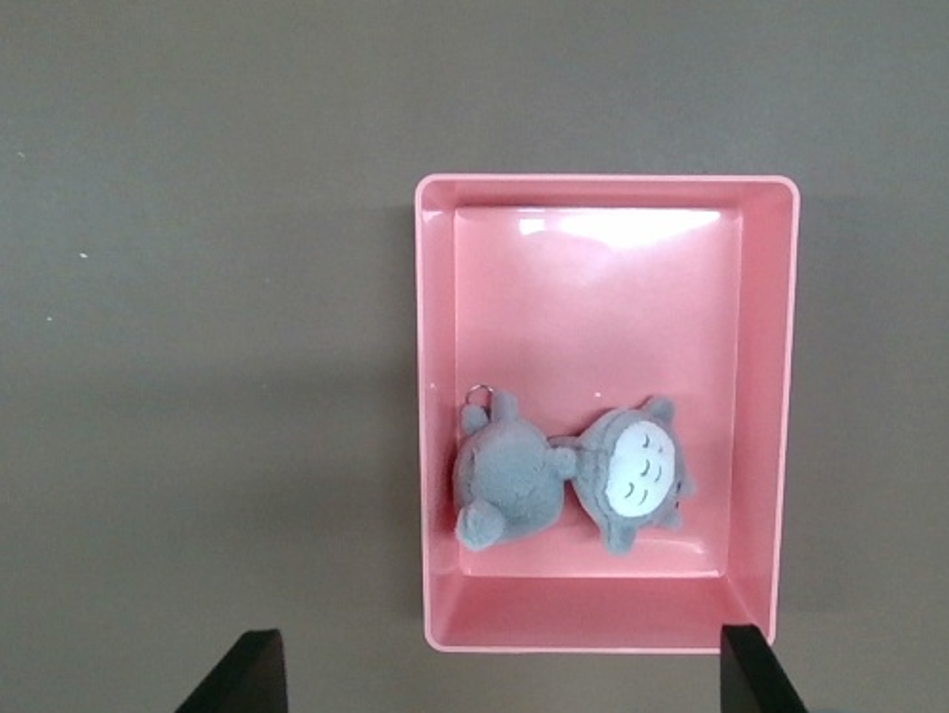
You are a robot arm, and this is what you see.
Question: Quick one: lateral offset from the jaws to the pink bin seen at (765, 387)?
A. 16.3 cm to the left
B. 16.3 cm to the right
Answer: B

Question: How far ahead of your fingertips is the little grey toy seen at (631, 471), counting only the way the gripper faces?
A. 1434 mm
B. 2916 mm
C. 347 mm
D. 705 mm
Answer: C

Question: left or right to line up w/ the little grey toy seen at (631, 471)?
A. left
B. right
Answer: B

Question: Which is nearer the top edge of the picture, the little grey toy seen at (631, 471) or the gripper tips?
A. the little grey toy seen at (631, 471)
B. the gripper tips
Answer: A

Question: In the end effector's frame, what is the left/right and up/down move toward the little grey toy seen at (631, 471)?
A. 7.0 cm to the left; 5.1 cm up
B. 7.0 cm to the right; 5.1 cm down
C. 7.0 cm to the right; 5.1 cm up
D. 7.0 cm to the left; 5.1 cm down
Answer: B

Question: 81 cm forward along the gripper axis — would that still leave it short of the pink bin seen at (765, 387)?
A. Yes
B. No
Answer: B

